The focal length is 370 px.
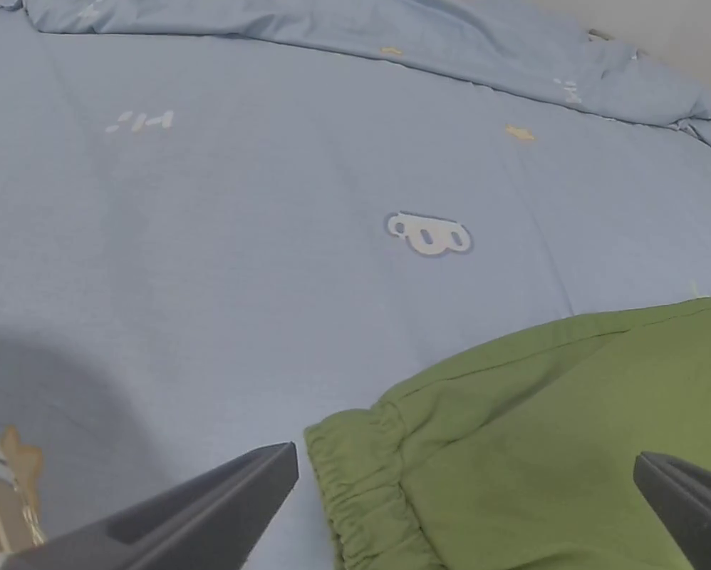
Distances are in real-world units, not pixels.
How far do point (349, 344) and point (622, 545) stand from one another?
0.445 ft

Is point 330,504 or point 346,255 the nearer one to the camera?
point 330,504

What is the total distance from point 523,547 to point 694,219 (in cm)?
39.1

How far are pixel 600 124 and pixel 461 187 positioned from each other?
314mm

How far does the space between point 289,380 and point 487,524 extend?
9.2cm

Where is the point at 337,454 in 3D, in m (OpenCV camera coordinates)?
(-0.008, 0.058, 0.126)

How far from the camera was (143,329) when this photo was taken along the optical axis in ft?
0.518

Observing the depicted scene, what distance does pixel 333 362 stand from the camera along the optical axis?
0.158 metres

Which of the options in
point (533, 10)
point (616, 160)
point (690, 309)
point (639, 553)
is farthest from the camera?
point (533, 10)

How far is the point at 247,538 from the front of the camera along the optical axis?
7.8cm

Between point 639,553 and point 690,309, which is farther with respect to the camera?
point 690,309

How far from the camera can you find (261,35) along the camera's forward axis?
1.201 ft

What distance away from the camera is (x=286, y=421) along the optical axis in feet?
0.462

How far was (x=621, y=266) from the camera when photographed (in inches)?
8.48

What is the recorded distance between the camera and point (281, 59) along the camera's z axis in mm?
341

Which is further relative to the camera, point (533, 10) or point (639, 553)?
point (533, 10)

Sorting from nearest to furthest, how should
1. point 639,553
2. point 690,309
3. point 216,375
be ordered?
point 639,553 < point 216,375 < point 690,309

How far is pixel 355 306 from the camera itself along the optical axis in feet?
0.578

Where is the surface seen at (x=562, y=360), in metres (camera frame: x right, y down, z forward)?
(0.097, 0.038, 0.155)

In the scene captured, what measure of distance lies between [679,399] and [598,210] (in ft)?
0.579

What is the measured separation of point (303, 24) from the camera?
0.369m

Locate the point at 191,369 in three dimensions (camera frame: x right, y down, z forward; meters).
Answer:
(-0.068, 0.034, 0.150)

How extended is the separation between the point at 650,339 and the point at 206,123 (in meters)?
0.326
